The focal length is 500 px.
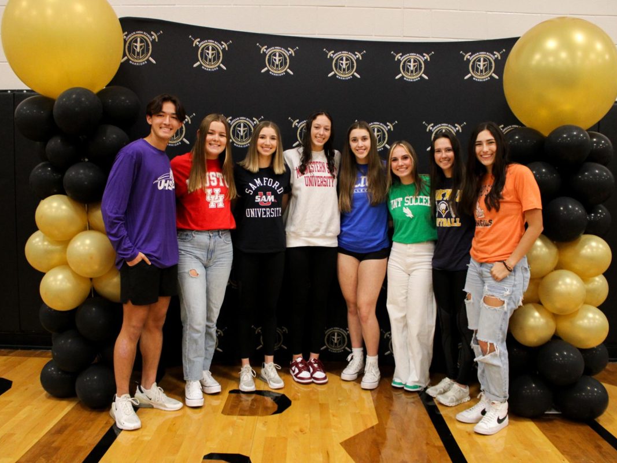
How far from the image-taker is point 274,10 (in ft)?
11.6

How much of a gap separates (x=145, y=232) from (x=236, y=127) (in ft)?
3.84

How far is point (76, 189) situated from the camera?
2.49m

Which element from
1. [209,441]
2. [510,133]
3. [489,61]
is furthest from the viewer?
[489,61]

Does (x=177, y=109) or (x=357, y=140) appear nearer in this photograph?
(x=177, y=109)

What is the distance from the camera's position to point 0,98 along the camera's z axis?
3.45 m

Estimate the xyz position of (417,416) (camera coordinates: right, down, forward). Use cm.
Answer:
(57, 98, 263)

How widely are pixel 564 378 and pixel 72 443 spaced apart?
7.89ft

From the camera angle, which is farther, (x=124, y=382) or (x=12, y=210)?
(x=12, y=210)

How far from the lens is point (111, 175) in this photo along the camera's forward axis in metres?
2.35

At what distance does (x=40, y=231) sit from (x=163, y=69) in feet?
4.23

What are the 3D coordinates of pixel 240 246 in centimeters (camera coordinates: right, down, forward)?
(-39, 9, 287)

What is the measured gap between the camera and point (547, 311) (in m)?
2.61

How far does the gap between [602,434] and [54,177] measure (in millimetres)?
3075

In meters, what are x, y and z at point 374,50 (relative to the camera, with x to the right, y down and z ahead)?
(0.44, -1.22, 3.35)

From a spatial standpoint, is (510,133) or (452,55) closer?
(510,133)

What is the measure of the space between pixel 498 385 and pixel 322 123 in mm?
1727

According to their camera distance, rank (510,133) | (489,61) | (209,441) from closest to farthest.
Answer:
1. (209,441)
2. (510,133)
3. (489,61)

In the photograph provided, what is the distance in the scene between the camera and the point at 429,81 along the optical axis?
11.0 ft

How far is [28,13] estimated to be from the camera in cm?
247

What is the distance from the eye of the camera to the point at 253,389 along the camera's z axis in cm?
291

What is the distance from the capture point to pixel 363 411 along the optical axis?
267 centimetres

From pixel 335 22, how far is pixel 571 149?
190 centimetres
